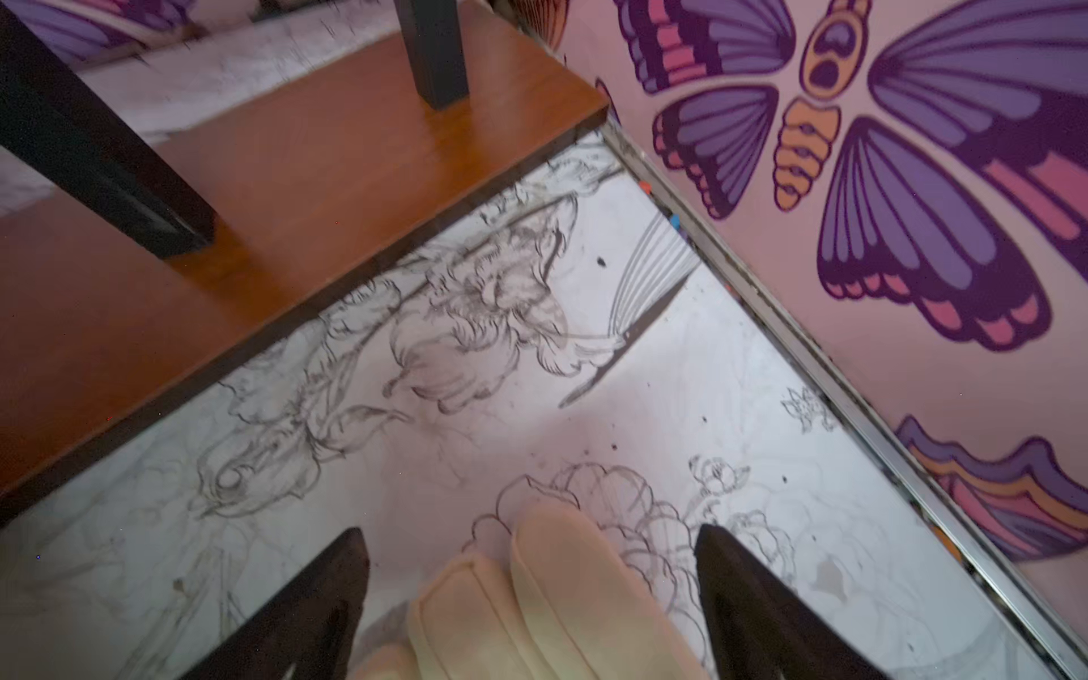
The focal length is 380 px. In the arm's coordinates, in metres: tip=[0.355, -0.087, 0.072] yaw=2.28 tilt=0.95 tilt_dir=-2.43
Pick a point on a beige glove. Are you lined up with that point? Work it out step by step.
Beige glove: at (565, 601)
Going straight down, the gripper lands at: (536, 551)
Gap right in the picture ≈ 0.010 m
Gap up in the picture ≈ -0.013 m
Picture right, in the arm's axes = (cos(yaw), sin(yaw)) = (cos(2.28), sin(2.28)) = (-0.651, 0.759)
Picture up, in the arm's axes = (-sin(yaw), cos(yaw)) = (-0.759, -0.651)
Move = gap right · picture right + gap up · picture up = 0.010 · (-0.651, 0.759) + (-0.013) · (-0.759, -0.651) = (0.003, 0.016) m
Target = tip + move = (0.355, -0.087) + (0.003, 0.016) = (0.358, -0.071) m
Distance to move = √(0.003² + 0.016²) = 0.016 m
Lined up (within 0.02 m)? 0.016 < 0.02, so yes
